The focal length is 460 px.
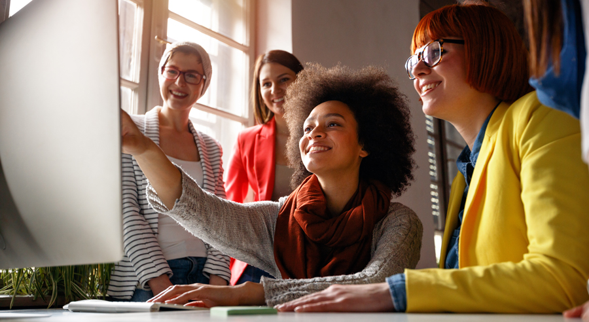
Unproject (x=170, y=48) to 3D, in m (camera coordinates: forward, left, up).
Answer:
(2.08, 0.56, 0.51)

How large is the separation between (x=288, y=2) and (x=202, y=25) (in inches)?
23.5

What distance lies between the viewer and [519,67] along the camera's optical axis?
1.26 metres

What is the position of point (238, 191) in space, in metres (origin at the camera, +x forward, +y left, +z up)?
(2.35, 0.29, -0.16)

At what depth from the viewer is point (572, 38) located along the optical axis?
0.55 m

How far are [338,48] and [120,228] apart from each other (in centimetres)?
306

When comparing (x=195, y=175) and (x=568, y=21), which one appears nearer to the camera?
(x=568, y=21)

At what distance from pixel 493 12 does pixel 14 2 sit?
1.91 metres

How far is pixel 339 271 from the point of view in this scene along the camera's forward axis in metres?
1.39

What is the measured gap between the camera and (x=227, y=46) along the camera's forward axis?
3197 mm

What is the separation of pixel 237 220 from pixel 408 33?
3.28 meters

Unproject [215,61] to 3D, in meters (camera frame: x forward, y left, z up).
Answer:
(3.11, 0.53, 0.67)

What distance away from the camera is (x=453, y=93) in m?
1.33

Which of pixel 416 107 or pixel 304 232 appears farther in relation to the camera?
pixel 416 107

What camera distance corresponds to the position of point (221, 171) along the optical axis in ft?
6.89

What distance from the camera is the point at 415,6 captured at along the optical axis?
4.30 metres

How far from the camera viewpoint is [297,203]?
1.57 meters

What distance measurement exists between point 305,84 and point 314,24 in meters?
1.49

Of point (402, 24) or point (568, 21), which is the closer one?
point (568, 21)

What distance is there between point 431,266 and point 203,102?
7.61ft

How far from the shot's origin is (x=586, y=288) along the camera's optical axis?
769mm

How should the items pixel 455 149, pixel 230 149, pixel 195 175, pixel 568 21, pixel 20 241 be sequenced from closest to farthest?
1. pixel 568 21
2. pixel 20 241
3. pixel 195 175
4. pixel 230 149
5. pixel 455 149

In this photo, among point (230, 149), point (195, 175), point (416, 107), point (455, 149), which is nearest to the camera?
point (195, 175)
